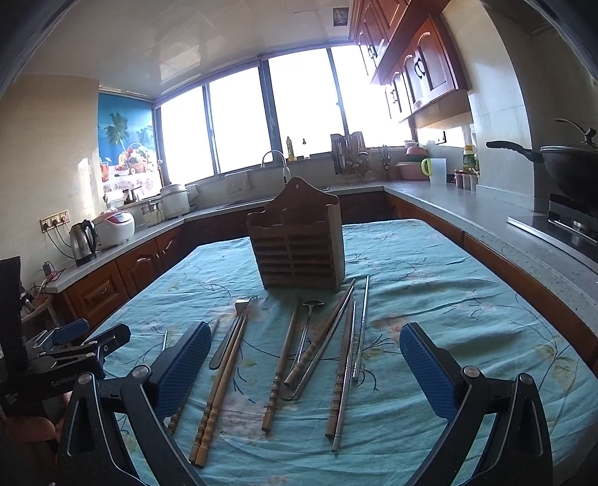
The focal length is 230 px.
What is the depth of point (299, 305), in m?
0.35
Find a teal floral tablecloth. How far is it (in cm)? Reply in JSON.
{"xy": [429, 299], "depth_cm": 29.3}
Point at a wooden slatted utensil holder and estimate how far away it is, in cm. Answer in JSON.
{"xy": [299, 248], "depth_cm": 36.4}
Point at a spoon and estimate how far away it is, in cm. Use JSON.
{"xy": [305, 342], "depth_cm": 26.7}
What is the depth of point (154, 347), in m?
0.28
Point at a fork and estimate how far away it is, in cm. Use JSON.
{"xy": [218, 357], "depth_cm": 25.5}
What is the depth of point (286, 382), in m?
0.20
